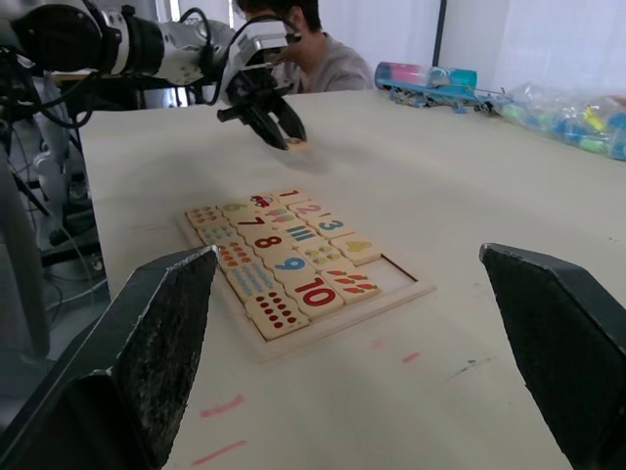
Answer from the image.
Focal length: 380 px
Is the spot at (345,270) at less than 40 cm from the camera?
yep

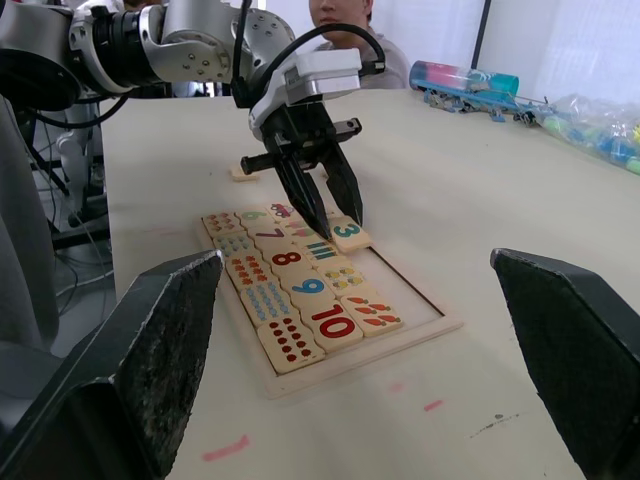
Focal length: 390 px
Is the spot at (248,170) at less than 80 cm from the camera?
yep

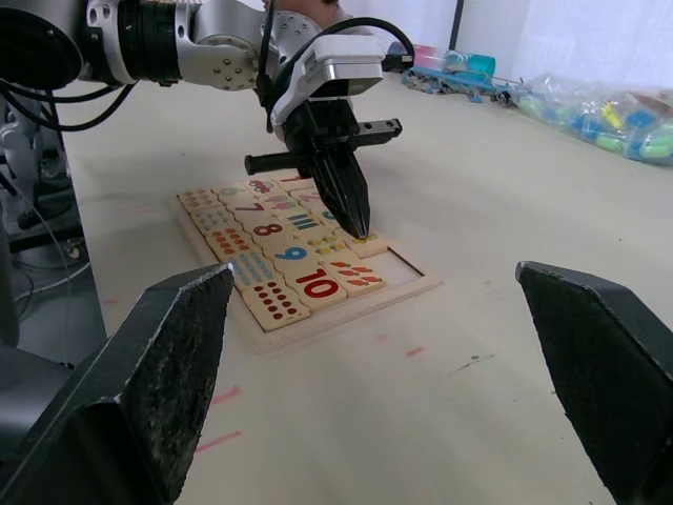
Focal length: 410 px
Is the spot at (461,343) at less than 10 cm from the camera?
nope

